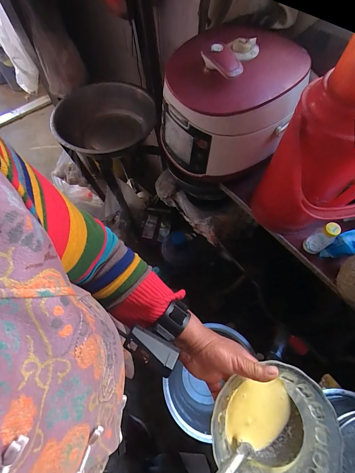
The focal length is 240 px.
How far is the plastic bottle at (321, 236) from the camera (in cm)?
52.8
